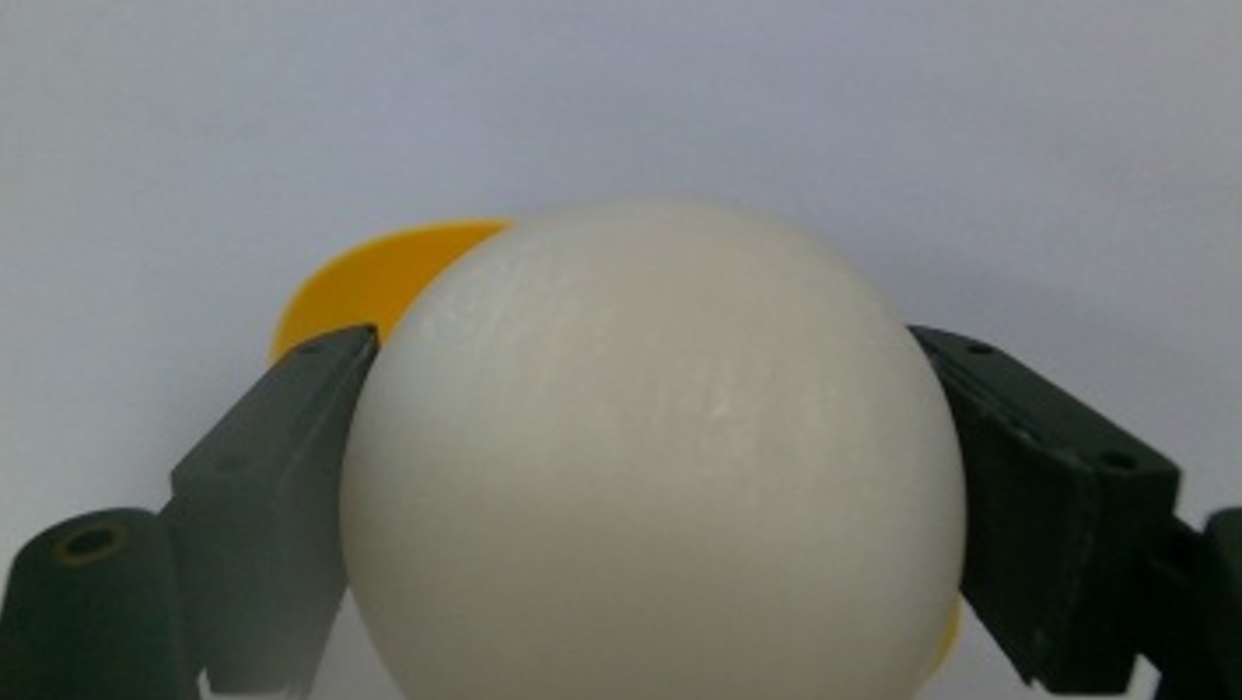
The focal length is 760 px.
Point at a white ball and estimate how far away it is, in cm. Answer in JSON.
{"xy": [655, 512], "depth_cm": 6.4}
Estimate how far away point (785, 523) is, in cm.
6.4
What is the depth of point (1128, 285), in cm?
18.6
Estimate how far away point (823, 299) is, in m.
0.076
